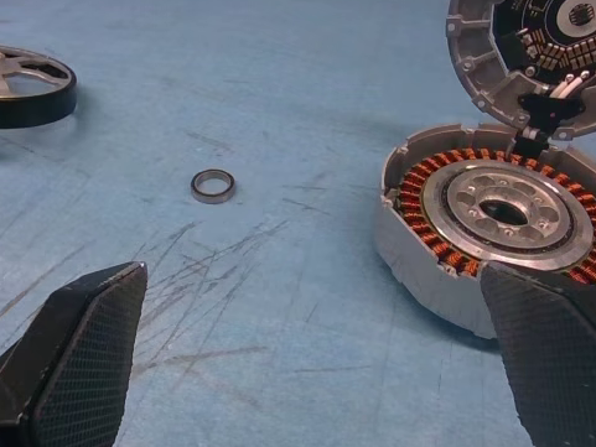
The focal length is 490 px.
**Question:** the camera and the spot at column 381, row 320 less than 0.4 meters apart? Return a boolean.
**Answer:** true

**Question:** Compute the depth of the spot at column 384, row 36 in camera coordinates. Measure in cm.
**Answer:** Approximately 35.3 centimeters.

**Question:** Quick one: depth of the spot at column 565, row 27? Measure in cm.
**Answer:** 20.4 centimeters.

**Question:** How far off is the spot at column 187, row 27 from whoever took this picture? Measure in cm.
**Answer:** The camera is 35.4 centimeters from the spot at column 187, row 27.

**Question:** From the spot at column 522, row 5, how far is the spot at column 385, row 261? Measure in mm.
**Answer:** approx 118 millimeters

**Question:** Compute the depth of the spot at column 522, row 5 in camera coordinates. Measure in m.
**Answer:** Roughly 0.205 meters.

